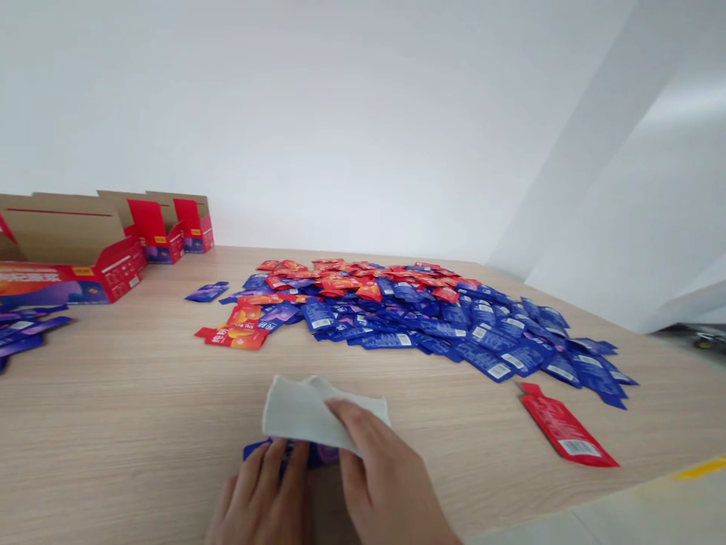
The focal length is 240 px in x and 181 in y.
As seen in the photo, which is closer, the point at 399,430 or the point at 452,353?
the point at 399,430

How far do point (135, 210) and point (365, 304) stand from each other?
75.8 centimetres

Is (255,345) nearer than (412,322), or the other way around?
(255,345)

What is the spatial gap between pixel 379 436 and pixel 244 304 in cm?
45.3

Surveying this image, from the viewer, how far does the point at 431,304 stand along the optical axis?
0.64m

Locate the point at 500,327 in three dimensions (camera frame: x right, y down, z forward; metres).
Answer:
(0.328, 0.176, 0.603)

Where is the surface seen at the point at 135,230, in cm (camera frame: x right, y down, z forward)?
(-70.4, -17.4, 66.2)

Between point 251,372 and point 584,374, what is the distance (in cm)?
62.5

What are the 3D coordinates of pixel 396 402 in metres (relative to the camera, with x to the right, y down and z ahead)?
(0.049, 0.261, 0.362)

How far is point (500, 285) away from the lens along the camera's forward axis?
3.684ft

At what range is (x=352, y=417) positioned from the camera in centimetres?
23.7

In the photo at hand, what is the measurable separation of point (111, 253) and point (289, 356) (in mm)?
513

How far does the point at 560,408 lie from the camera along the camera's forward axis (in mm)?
407

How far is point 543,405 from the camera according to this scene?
0.41 metres

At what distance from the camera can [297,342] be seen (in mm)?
467

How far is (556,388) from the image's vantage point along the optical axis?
458mm

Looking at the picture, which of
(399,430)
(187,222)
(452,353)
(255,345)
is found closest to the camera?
(399,430)

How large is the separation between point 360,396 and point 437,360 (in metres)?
0.19

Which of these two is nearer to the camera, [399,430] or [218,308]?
[399,430]

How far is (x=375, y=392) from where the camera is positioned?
37.1cm

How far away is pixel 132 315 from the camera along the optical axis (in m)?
0.46

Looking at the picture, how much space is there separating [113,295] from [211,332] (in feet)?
0.97

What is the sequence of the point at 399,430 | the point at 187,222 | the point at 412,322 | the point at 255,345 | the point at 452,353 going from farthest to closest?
the point at 187,222, the point at 412,322, the point at 452,353, the point at 255,345, the point at 399,430
